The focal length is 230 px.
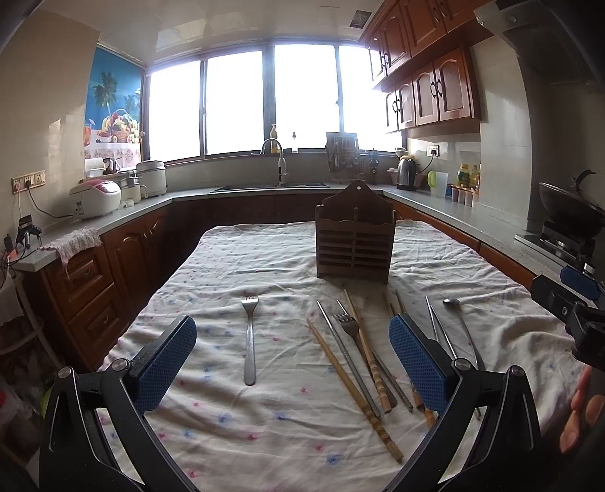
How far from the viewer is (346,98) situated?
6.095 feet

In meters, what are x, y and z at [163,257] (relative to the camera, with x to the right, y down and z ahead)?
(-0.822, 0.062, 1.354)

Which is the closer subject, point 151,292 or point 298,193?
point 151,292

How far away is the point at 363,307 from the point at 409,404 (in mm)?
188

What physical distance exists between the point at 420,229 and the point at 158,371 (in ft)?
2.661

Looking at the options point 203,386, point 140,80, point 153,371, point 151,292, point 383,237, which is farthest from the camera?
point 140,80

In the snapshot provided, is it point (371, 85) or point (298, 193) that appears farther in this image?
point (371, 85)

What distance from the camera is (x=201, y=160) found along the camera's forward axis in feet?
6.231

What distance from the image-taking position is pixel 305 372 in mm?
237

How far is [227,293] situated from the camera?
0.400 m

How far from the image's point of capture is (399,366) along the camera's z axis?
0.754ft

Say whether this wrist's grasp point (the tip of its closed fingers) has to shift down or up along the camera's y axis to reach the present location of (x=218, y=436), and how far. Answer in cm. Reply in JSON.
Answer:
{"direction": "down", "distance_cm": 13.8}

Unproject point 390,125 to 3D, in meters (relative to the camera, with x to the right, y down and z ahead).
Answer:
(0.865, -1.064, 1.697)

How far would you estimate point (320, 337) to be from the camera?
29.1 cm

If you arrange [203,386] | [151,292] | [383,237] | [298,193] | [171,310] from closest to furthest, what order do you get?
[203,386] → [171,310] → [383,237] → [151,292] → [298,193]

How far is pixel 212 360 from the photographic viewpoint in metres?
0.250

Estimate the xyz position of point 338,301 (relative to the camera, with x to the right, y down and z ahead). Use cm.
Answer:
(7.8, 8.7, 37.3)

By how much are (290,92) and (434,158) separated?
4.655 feet

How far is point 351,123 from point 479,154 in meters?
1.273

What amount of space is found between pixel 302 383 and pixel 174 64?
9.140 ft

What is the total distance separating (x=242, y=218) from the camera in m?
1.483

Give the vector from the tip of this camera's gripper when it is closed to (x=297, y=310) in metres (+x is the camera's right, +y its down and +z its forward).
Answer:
(0.010, 0.061, 0.222)

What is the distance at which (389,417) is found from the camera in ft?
0.549

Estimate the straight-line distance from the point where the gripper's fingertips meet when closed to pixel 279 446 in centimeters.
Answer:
14.0

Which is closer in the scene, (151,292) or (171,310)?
(171,310)

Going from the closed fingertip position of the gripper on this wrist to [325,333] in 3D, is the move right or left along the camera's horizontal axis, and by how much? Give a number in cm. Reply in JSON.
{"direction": "right", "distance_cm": 4.7}

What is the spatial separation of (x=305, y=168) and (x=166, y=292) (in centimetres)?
172.0
